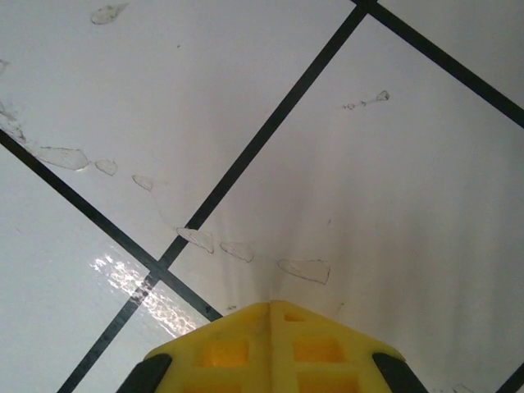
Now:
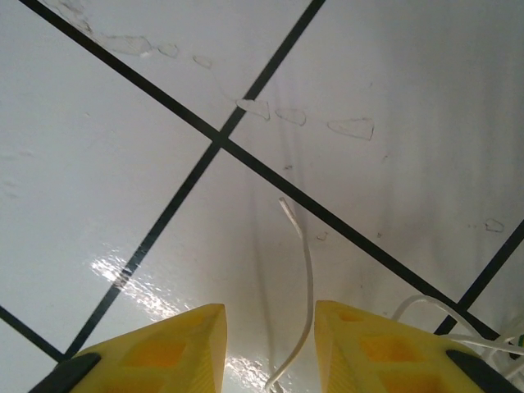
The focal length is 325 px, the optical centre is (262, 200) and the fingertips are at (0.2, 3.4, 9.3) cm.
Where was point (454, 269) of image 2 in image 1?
out of view
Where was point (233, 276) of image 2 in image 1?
out of view
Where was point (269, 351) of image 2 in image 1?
out of view
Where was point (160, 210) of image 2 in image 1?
[91, 342]
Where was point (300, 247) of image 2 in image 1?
out of view
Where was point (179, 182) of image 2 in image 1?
[115, 311]
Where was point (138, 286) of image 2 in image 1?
out of view
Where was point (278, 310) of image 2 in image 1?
out of view
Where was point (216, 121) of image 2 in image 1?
[156, 249]
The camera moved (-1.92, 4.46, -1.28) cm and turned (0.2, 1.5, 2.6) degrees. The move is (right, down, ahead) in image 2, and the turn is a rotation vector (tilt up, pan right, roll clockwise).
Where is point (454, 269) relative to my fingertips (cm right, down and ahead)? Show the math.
Same point in image 1: out of view, so can't triangulate
Depth ≈ 10.8 cm
Right of the camera = (x - centre x) * depth / focal length = (454 - 262) * 10.8 / 325 = 6.4 cm
Down from the camera = (y - centre y) * depth / focal length = (269 - 200) * 10.8 / 325 = 2.3 cm
From the fingertips = (right, down, depth) - fingertips = (6.4, 2.3, 10.8) - (0.2, 3.4, 9.3) = (6.2, -1.1, 1.5) cm
Would the fingertips close on that exact spot? no
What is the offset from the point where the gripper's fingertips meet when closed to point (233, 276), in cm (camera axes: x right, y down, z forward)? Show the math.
Same point in image 1: out of view, so can't triangulate
Depth ≈ 11.3 cm
Right of the camera = (x - centre x) * depth / focal length = (233 - 262) * 11.3 / 325 = -1.0 cm
Down from the camera = (y - centre y) * depth / focal length = (276 - 200) * 11.3 / 325 = 2.6 cm
From the fingertips = (right, down, depth) - fingertips = (-1.0, 2.6, 11.3) - (0.2, 3.4, 9.3) = (-1.2, -0.8, 2.0) cm
Would the fingertips close on that exact spot? no
